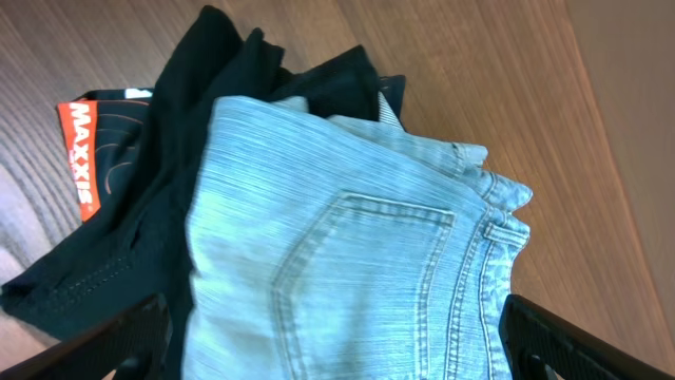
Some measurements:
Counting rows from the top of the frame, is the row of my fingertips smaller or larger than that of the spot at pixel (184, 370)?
Smaller
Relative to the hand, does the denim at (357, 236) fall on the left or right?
Right
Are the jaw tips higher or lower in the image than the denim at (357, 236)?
Lower
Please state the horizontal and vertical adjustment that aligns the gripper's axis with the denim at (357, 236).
1.2 centimeters to the right, then 5.0 centimeters down
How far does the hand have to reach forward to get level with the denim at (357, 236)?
11.2 centimeters
